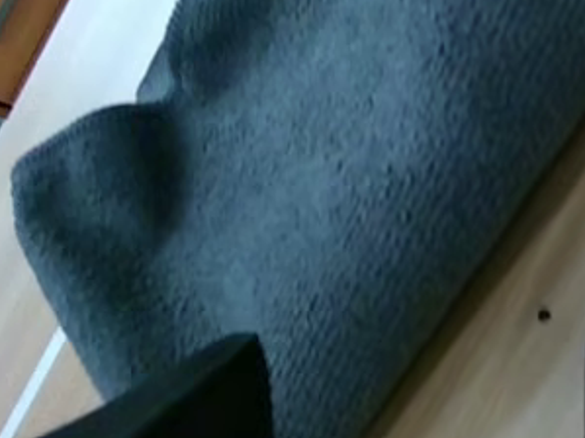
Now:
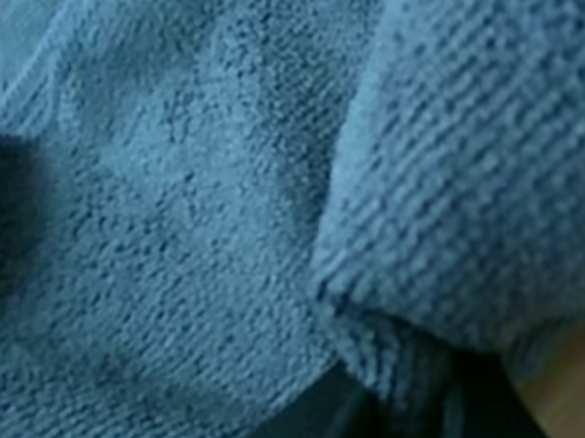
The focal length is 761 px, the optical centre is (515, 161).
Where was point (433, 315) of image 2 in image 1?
moved
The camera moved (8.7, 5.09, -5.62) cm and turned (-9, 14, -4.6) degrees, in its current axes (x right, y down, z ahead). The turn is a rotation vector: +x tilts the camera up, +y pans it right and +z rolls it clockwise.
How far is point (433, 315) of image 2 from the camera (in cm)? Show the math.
Match in image 1: it moved, so can't triangulate
Estimated depth ≈ 9.8 cm
